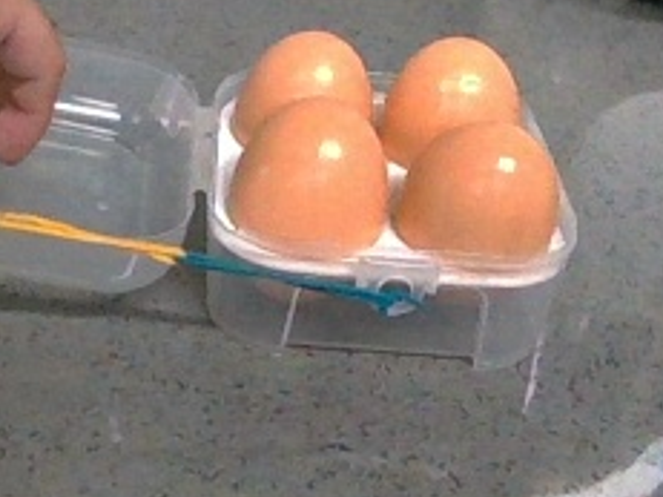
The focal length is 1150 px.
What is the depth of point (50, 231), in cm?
32.9
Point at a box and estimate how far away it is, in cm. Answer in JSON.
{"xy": [130, 153], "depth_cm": 40.6}
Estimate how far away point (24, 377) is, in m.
0.31
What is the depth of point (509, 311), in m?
0.31
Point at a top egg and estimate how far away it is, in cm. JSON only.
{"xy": [314, 61], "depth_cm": 33.8}
